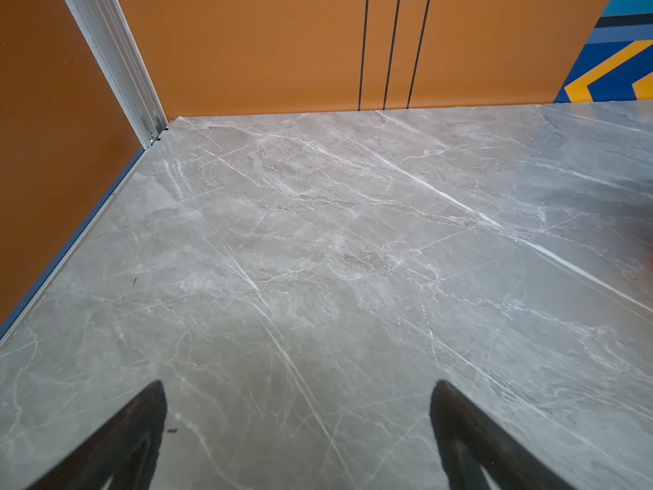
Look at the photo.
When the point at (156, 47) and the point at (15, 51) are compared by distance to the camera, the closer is the point at (15, 51).
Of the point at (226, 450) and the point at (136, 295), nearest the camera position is the point at (226, 450).
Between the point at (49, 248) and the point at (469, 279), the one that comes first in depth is the point at (469, 279).
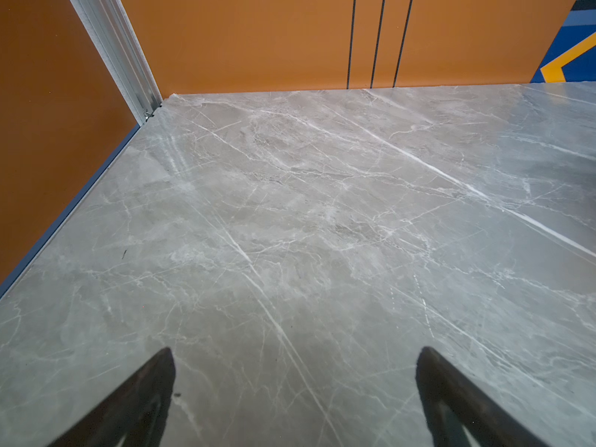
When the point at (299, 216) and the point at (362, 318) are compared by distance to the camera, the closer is the point at (362, 318).
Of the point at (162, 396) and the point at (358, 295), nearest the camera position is the point at (162, 396).
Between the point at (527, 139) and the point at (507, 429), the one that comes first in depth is the point at (507, 429).
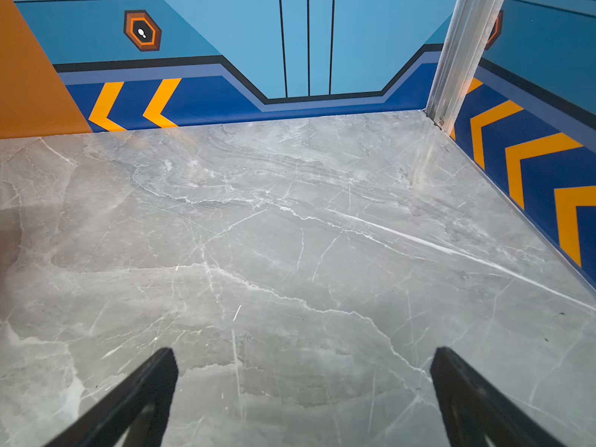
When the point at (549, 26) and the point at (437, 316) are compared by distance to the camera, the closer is the point at (437, 316).
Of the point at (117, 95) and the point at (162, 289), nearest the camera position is the point at (162, 289).
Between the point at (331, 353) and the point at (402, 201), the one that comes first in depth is the point at (331, 353).
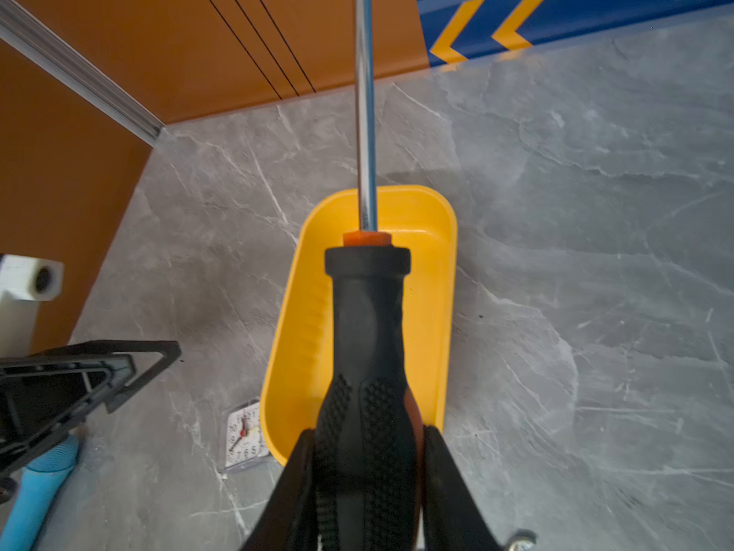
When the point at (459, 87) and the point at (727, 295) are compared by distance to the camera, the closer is the point at (727, 295).
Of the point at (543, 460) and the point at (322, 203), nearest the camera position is the point at (543, 460).
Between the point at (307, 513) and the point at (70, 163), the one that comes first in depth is the point at (307, 513).
